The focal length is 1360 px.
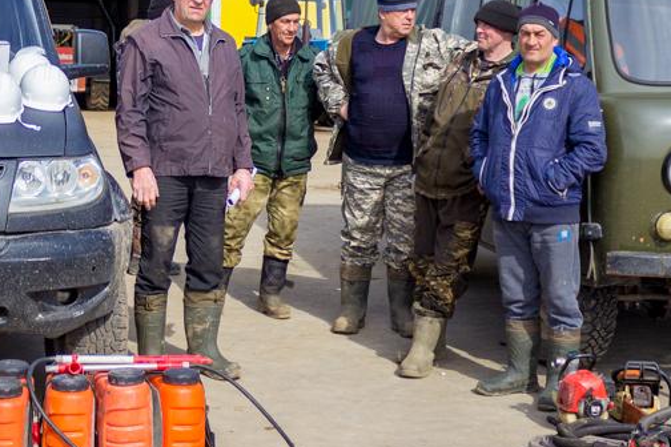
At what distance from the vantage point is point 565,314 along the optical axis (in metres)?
6.11

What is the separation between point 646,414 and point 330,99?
277cm

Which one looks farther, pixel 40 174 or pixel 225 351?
pixel 225 351

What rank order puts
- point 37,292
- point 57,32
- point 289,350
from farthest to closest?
point 57,32 > point 289,350 > point 37,292

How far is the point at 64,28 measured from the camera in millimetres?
18978

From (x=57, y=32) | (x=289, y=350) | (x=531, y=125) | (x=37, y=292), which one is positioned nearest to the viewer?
(x=37, y=292)

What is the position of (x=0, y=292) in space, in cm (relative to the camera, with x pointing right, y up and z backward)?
(-124, -25, -499)

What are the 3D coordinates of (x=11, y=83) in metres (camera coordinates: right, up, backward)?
(-1.31, 0.57, -5.42)

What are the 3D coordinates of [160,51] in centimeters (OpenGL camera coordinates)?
(-77, 76, -595)

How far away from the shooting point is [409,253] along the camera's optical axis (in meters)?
7.42

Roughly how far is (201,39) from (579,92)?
1.69 metres

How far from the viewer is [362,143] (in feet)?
24.1

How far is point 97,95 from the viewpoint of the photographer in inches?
912

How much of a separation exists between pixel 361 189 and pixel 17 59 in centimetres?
229

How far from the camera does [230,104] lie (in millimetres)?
6128

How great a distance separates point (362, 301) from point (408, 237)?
521 millimetres

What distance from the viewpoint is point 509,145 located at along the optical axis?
6.08 metres

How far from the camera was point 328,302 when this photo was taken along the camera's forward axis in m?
8.59

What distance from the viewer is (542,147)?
599 centimetres

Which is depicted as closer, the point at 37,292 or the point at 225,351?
the point at 37,292

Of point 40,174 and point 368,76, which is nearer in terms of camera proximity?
point 40,174

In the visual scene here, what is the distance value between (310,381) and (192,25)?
177 centimetres

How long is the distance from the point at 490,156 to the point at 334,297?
281cm
